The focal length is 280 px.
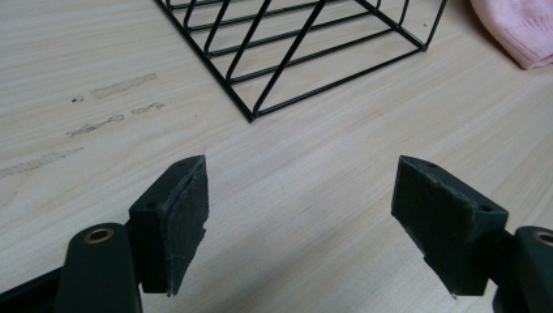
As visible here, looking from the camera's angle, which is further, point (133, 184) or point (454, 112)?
point (454, 112)

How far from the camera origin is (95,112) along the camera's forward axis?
0.162 metres

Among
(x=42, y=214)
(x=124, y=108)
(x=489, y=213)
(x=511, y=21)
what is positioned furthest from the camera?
(x=511, y=21)

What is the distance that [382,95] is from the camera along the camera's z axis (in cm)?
21.4

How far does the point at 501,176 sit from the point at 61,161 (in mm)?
264

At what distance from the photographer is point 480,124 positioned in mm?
215

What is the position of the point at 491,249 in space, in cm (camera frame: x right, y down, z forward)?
(5.3, 2.3, 6.9)

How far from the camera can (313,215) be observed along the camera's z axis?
15.0 cm

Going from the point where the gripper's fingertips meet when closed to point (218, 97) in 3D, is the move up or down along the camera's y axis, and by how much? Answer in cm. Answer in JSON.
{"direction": "up", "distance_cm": 4.6}

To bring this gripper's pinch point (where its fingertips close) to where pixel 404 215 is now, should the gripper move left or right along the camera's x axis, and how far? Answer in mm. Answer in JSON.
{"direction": "right", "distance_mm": 33}

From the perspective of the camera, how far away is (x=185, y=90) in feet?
0.601

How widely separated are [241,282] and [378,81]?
0.179 metres

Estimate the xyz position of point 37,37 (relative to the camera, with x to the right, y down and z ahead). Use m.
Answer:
(-0.160, -0.080, 0.188)

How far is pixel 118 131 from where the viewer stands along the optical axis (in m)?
0.158

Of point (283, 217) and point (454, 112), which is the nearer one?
point (283, 217)

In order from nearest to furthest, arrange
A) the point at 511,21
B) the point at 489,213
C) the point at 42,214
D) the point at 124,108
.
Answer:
1. the point at 489,213
2. the point at 42,214
3. the point at 124,108
4. the point at 511,21

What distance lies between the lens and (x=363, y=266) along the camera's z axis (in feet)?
0.456

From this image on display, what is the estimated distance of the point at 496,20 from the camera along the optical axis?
11.17 inches

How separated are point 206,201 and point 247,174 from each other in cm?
6.0

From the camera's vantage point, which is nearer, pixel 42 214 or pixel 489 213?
pixel 489 213

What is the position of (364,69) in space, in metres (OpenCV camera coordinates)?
(0.070, -0.069, 0.225)

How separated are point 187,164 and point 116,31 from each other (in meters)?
0.173

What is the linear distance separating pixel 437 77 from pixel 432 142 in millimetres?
79

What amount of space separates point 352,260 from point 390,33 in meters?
0.223

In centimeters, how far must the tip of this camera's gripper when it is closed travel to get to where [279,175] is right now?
4.7

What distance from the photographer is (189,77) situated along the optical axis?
0.190 m

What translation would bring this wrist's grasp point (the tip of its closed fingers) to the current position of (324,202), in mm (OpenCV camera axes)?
(16, 18, 42)
